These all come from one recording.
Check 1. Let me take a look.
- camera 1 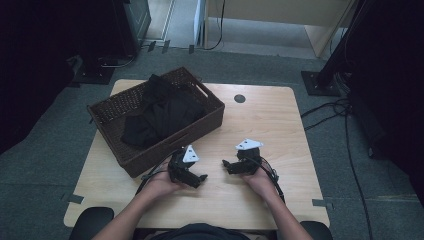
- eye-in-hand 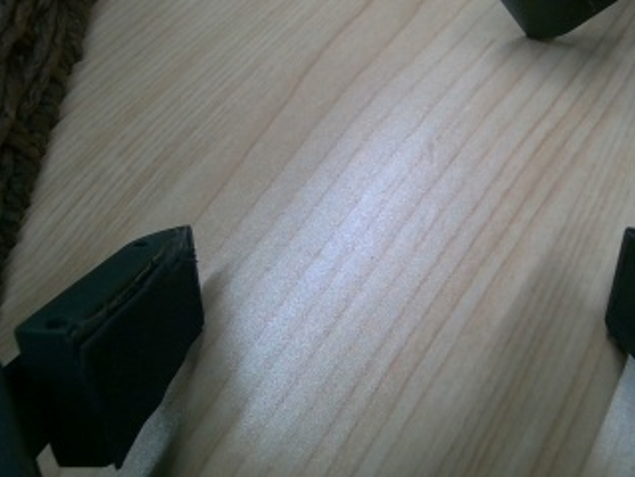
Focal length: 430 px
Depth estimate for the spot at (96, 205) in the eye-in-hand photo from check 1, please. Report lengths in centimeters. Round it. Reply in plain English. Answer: Depth: 12cm.
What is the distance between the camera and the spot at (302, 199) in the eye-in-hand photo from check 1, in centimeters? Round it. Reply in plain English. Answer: Around 11cm.
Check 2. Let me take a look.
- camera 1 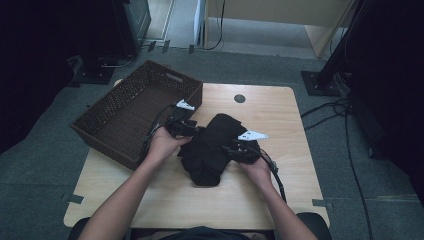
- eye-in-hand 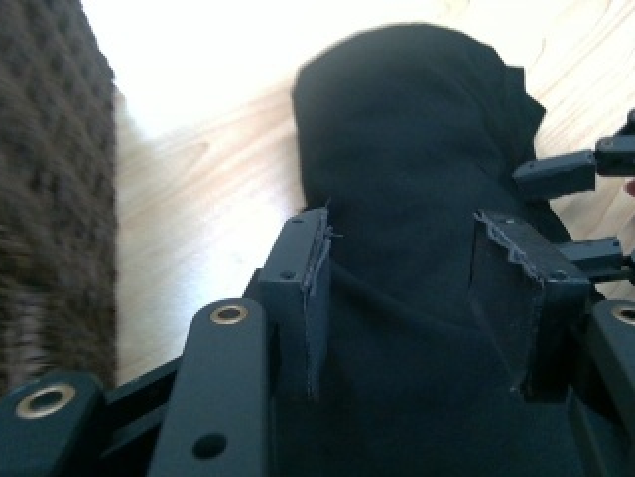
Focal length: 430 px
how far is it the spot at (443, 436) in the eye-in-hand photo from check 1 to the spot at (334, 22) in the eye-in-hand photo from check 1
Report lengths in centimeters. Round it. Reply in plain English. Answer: 12cm
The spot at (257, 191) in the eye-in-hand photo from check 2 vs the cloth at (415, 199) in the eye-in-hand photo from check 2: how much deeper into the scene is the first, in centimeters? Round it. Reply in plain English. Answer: Something like 4cm.
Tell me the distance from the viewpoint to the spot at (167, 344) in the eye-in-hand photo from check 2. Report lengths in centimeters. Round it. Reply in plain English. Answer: The spot at (167, 344) in the eye-in-hand photo from check 2 sits about 19cm away.
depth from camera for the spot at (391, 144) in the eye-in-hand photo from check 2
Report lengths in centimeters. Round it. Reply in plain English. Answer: The spot at (391, 144) in the eye-in-hand photo from check 2 sits about 19cm away.
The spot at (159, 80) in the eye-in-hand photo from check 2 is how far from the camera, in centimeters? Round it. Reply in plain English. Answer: The spot at (159, 80) in the eye-in-hand photo from check 2 sits about 25cm away.
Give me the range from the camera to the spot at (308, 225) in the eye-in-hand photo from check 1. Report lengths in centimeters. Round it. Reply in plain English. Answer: I'd say 11cm.
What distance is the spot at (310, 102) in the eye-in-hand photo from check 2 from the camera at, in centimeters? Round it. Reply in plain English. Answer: About 21cm from the camera.
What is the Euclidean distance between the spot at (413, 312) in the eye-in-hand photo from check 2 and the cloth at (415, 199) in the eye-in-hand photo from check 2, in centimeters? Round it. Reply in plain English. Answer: Somewhere around 5cm.
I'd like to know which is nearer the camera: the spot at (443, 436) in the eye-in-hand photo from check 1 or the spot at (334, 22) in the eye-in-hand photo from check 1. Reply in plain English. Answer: The closer one is the spot at (443, 436) in the eye-in-hand photo from check 1.
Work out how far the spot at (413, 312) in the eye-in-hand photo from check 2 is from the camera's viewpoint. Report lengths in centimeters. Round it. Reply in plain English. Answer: Estimated at 17cm.
